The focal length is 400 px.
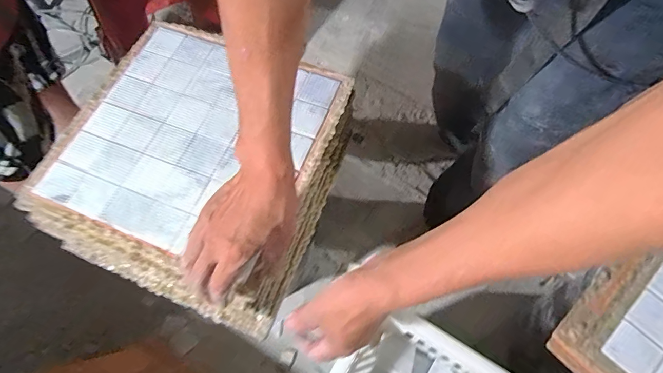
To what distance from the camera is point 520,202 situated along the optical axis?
0.788 ft

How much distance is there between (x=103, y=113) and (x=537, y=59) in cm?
54.9

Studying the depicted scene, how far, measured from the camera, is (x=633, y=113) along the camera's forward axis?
0.204 metres

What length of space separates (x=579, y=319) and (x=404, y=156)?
62.2 cm

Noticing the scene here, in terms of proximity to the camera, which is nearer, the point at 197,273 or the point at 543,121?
the point at 197,273

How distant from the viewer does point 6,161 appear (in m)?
0.683

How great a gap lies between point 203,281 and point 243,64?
0.204 metres

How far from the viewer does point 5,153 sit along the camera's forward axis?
66.8 cm

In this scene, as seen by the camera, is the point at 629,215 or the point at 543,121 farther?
the point at 543,121

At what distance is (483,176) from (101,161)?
0.535 meters

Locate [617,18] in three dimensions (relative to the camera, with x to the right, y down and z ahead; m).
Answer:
(0.263, -0.156, 0.373)

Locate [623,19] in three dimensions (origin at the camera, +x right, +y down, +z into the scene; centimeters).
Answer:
(26.8, -15.4, 37.1)

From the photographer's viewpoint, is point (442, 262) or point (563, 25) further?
point (563, 25)

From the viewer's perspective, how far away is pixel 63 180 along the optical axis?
49.2 cm

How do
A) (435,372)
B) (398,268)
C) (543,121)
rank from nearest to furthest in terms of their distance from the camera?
(398,268) < (543,121) < (435,372)

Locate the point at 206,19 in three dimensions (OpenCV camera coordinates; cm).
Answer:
(-43.4, -57.9, 133.9)

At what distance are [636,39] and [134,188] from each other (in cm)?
56.2

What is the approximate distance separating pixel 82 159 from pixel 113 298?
0.611 meters

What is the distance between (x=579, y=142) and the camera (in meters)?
0.228

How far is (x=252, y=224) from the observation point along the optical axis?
0.349m

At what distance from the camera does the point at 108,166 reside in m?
0.499

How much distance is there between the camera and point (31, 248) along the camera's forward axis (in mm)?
1000

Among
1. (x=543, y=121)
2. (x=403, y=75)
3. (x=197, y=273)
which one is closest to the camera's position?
(x=197, y=273)
